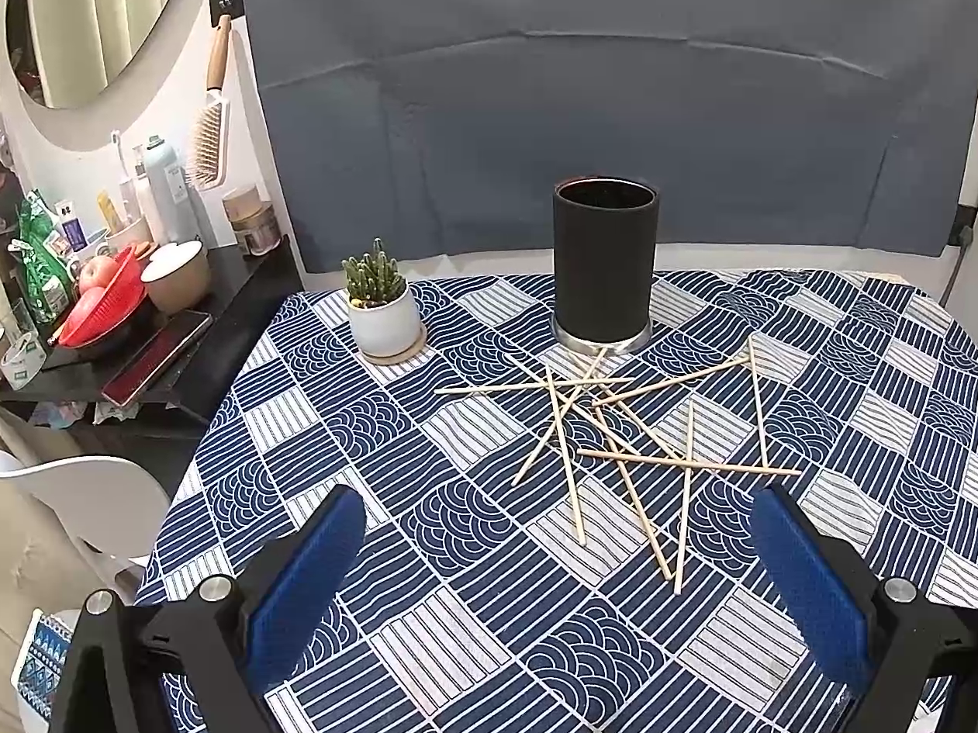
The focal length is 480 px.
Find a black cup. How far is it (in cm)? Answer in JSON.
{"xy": [602, 219], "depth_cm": 42.1}
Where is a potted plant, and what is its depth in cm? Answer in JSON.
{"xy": [386, 327], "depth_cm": 47.4}
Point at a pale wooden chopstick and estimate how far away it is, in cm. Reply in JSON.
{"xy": [735, 362], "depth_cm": 48.8}
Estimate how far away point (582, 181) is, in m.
0.490
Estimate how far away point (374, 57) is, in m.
0.494
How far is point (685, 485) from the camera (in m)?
0.365
